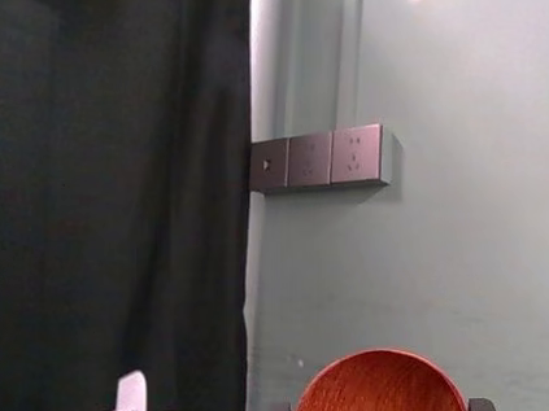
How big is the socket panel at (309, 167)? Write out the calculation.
Physical span ~ 8.5 cm
Opposite edges: (309, 135), (309, 187)
Apparent span = 187 - 135 = 52 px
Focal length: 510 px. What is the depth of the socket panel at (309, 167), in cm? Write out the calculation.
Distance from the camera = focal length * physical span / apparent span = 510 * 8.5 / 52 = 83.4 cm
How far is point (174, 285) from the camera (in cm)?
83.8
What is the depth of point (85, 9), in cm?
76.0
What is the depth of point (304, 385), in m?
0.83
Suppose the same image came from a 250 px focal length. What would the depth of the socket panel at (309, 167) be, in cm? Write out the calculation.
Distance from the camera = focal length * physical span / apparent span = 250 * 8.5 / 52 = 40.9 cm
